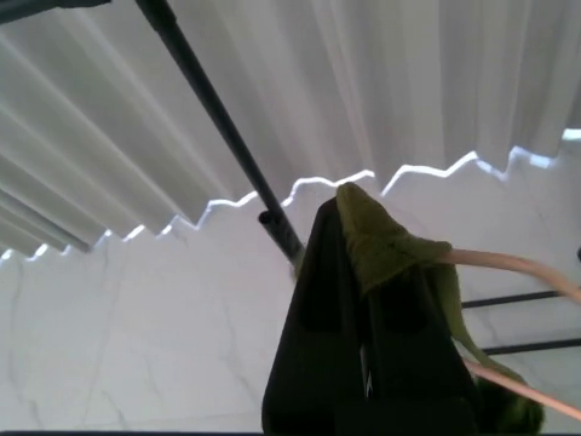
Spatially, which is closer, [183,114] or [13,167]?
[183,114]

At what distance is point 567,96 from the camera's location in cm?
110.4

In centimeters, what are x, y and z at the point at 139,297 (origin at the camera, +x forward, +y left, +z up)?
(157.1, 58.8, -31.3)

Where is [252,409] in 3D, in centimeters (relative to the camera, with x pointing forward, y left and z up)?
(118.8, 11.2, -58.4)

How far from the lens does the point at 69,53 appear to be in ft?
3.483

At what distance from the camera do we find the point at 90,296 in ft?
5.425

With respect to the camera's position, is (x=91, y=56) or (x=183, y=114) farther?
(x=183, y=114)

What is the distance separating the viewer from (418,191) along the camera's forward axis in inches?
55.63

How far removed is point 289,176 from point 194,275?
1.752 feet

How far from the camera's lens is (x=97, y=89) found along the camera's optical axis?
115.4 cm

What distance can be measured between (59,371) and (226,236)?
31.46 inches

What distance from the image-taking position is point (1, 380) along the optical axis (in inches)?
61.92

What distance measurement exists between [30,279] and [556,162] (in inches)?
86.72

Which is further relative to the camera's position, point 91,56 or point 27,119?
point 27,119

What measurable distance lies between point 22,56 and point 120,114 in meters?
0.272

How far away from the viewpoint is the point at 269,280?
1.423 m

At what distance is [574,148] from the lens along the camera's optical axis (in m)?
1.297

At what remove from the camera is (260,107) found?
121.7cm

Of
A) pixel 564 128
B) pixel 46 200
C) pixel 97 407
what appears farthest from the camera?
pixel 46 200

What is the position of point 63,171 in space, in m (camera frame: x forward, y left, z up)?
(1.421, 0.796, 0.164)

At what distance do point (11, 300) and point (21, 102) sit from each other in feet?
3.375

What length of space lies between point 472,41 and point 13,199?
1674mm

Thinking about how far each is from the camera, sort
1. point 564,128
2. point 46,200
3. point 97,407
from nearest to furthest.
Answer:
1. point 564,128
2. point 97,407
3. point 46,200
